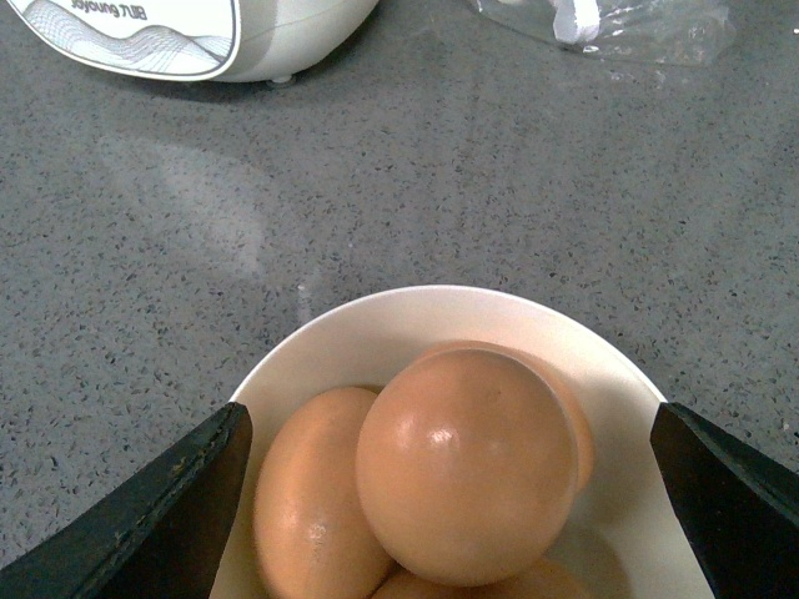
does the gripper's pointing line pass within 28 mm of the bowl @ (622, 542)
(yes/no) No.
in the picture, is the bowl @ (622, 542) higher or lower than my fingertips Lower.
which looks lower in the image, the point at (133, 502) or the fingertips The point at (133, 502).
